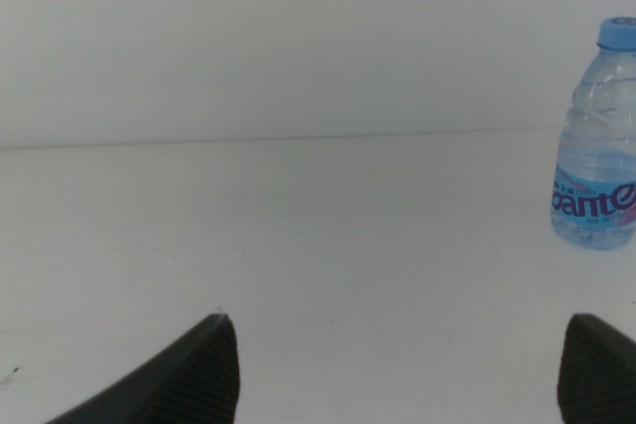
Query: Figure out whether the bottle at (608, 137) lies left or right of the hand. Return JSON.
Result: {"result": "right"}
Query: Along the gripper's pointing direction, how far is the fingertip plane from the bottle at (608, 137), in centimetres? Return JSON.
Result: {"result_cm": 26.1}
